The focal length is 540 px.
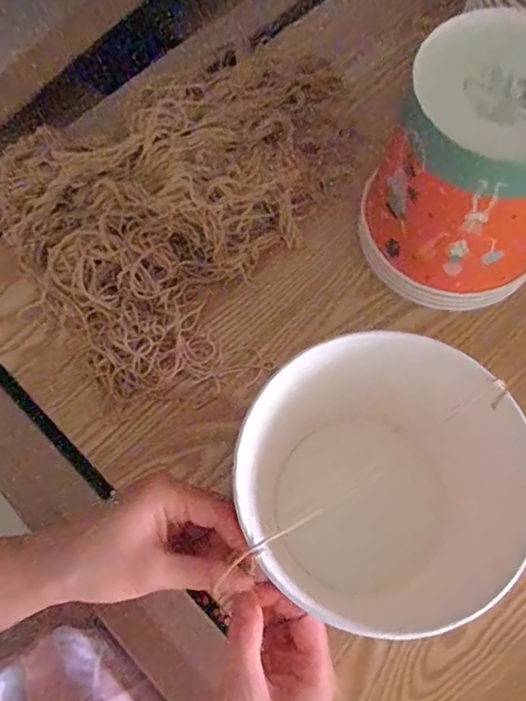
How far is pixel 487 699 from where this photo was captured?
34.4cm

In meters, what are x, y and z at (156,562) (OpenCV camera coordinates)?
(-0.057, 0.113, 0.280)

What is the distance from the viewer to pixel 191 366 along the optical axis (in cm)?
44.9

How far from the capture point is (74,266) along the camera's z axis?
454 millimetres

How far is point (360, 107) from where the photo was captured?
558mm

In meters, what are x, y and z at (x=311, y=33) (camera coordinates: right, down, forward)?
(0.052, -0.332, 0.592)

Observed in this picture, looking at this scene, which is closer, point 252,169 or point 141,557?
point 141,557

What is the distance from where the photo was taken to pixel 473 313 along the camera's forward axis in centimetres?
45.9

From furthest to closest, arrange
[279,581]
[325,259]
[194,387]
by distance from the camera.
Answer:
[325,259], [194,387], [279,581]

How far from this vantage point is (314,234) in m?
0.49

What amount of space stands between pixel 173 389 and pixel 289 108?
29.0 cm

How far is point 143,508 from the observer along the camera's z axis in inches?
11.43

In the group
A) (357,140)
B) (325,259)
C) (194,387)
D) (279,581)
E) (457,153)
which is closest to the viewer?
(279,581)

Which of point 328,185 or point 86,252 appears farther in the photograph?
point 328,185

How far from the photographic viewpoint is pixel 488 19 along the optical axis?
1.215 ft

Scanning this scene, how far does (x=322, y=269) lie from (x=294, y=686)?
33.1cm

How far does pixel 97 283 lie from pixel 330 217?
0.707 ft

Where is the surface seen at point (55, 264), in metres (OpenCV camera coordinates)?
(-0.171, -0.070, 0.461)

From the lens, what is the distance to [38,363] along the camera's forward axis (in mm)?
462

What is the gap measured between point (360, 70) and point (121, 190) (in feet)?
0.95

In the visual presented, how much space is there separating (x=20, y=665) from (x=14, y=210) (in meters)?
0.36

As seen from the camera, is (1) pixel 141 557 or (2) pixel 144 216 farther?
(2) pixel 144 216

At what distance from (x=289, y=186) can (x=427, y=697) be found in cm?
42.1
